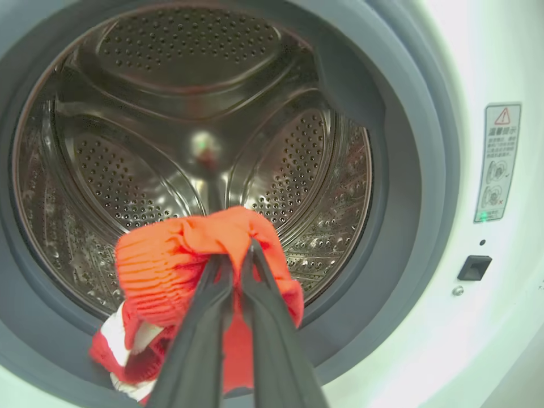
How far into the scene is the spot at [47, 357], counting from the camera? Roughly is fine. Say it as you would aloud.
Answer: Twenty centimetres.
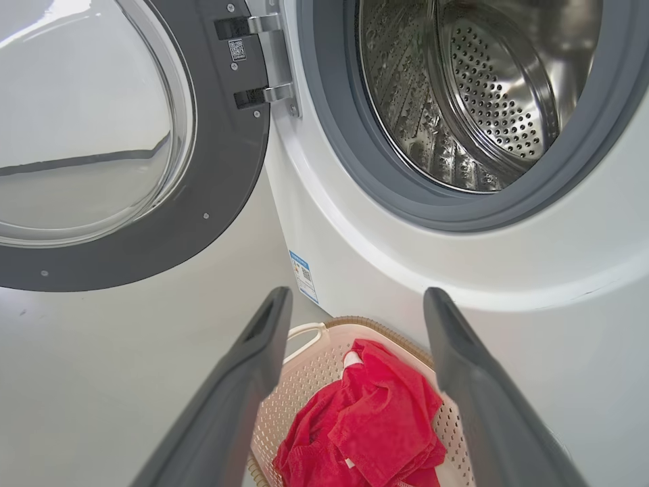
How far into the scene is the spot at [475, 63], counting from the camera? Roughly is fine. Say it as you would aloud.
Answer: Sixty-three centimetres.
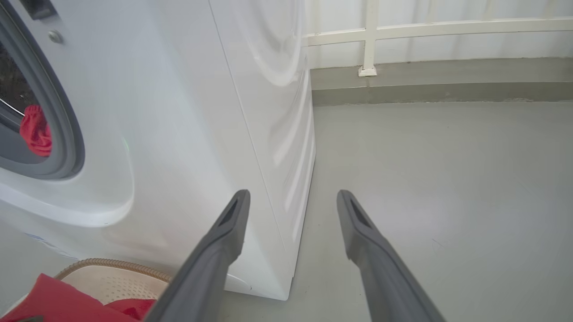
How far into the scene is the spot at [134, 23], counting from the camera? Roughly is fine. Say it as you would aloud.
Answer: Eleven centimetres.
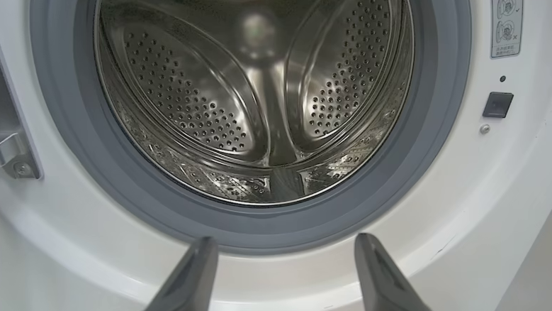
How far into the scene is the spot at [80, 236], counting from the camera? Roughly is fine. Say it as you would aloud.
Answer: Thirty-five centimetres.
